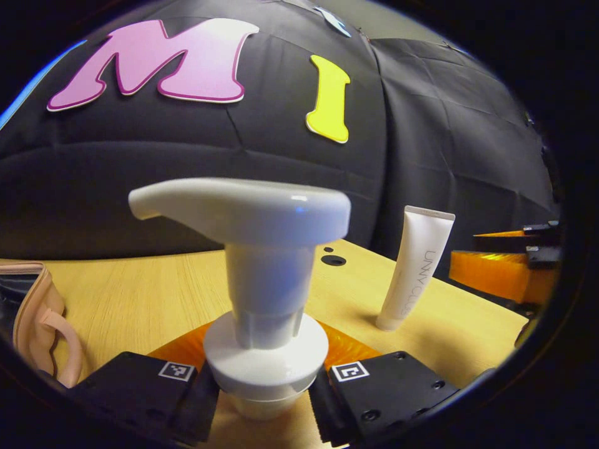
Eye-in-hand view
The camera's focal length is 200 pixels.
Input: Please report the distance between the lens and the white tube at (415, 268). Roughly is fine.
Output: 8 in.
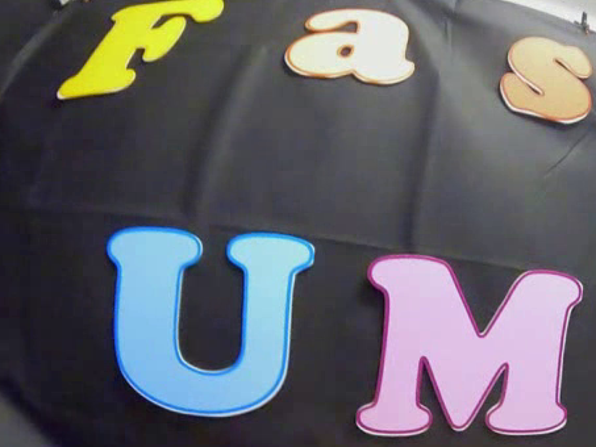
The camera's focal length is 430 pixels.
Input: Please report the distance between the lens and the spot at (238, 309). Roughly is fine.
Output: 25 in.
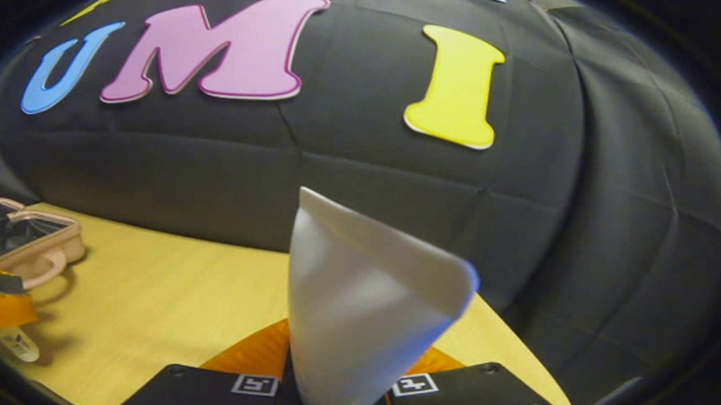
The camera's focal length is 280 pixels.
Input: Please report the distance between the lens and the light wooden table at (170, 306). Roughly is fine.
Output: 9 in.
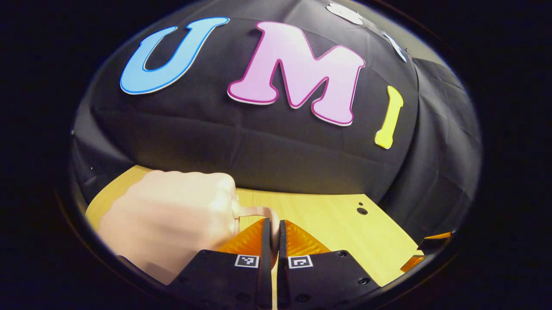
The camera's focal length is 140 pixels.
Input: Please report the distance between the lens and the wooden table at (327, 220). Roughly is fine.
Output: 17 in.
